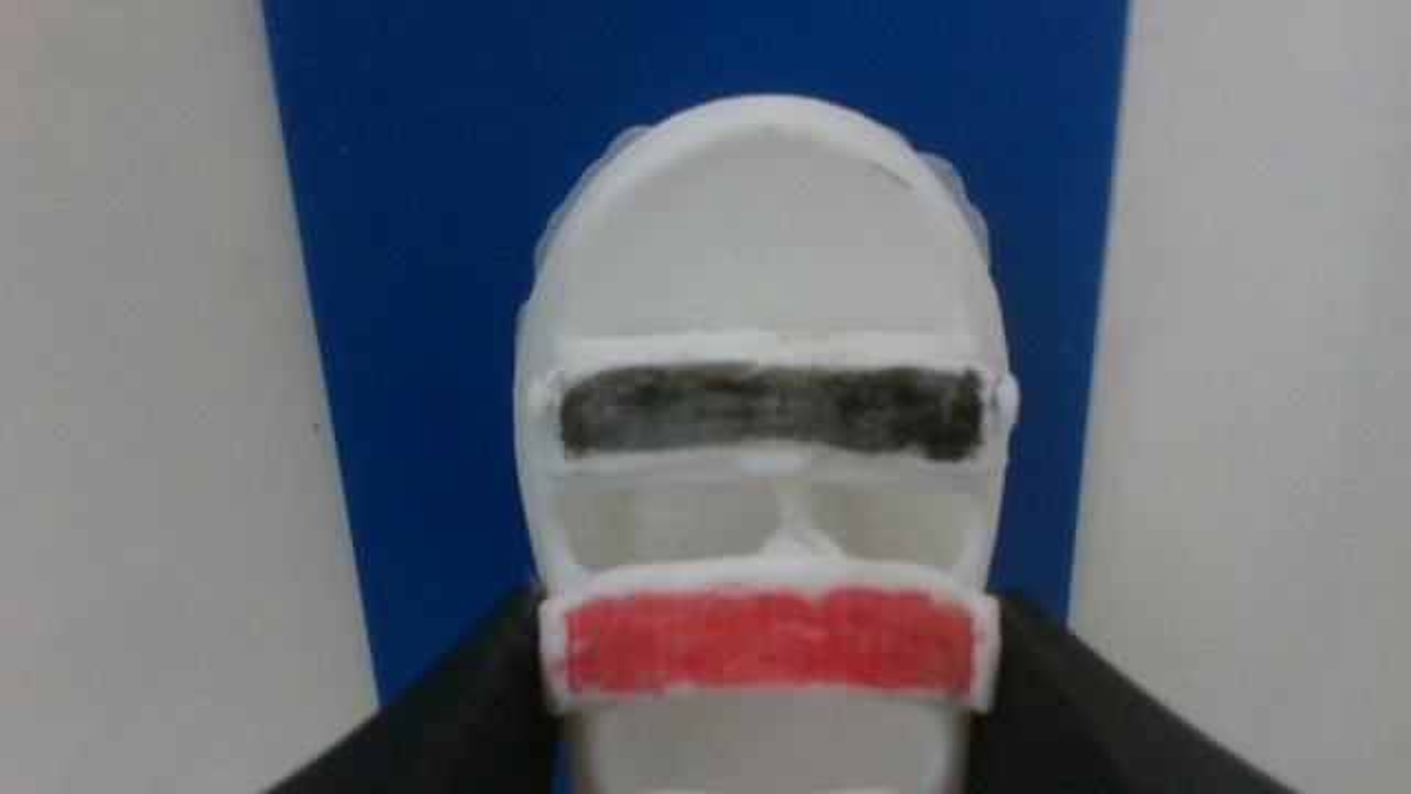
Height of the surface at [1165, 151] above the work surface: 0.0 inches
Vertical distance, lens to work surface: 4.7 inches
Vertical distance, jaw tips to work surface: 0.8 inches
